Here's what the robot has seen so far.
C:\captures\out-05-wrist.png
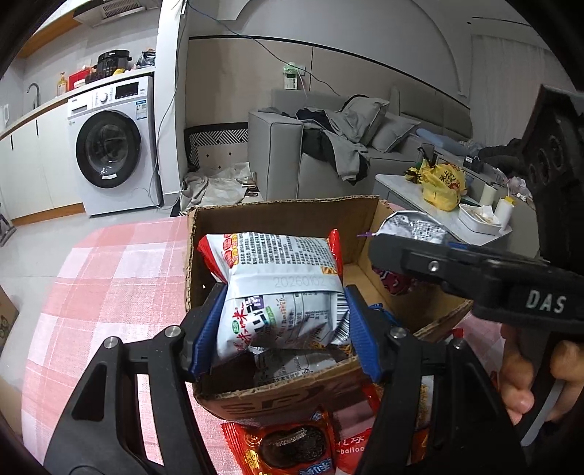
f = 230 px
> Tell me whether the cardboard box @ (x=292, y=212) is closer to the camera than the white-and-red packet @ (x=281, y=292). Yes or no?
no
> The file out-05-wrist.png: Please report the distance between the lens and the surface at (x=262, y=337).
0.10 metres
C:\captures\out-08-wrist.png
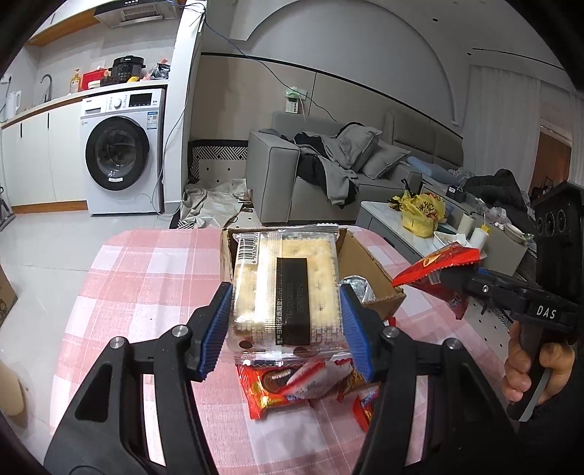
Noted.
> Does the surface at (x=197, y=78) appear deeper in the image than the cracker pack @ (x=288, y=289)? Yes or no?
yes
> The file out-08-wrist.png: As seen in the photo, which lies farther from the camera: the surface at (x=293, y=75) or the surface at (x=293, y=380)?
the surface at (x=293, y=75)
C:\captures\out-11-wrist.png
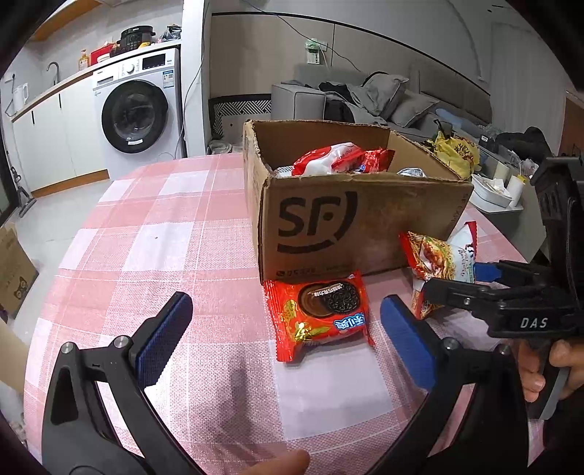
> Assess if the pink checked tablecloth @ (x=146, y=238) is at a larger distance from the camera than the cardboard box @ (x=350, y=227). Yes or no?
yes
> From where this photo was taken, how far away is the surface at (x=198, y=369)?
0.17 metres
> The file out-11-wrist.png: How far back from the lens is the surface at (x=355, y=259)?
0.25 metres
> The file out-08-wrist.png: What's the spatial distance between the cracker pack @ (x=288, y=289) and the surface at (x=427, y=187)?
2.56 metres
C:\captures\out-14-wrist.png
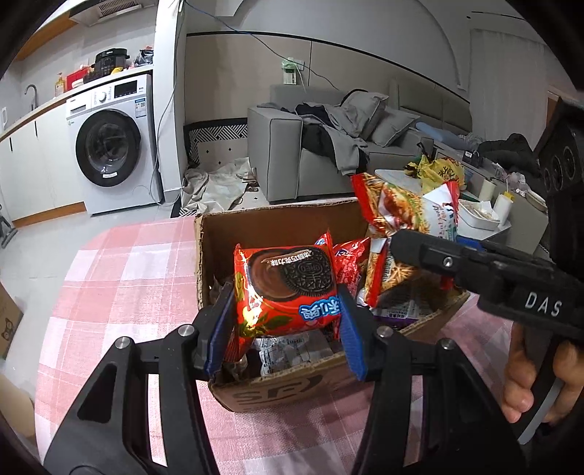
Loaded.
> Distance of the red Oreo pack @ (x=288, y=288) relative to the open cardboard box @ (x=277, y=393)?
0.11 metres
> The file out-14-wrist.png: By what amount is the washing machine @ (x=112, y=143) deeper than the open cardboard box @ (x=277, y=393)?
1.31 metres
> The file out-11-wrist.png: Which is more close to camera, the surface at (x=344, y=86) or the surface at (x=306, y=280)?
the surface at (x=306, y=280)
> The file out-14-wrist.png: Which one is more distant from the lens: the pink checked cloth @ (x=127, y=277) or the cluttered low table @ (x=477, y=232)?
the cluttered low table
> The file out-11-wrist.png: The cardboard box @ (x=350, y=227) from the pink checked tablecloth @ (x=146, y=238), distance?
0.30 metres
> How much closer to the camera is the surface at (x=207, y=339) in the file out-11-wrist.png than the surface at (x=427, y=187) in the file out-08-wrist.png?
1.90 metres
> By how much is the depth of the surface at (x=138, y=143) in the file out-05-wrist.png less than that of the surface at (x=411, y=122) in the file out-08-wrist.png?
1.68 metres
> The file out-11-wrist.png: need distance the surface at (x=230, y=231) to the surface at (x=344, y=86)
2.47 metres
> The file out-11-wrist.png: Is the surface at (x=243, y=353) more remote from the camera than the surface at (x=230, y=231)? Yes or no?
no
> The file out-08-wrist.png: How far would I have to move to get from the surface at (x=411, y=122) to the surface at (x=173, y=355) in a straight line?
4.30 metres
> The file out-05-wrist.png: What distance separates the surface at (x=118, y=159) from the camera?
1.55 metres
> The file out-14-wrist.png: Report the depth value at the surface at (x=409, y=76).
2.65 metres
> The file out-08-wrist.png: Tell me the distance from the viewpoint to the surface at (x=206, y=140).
2.51 metres
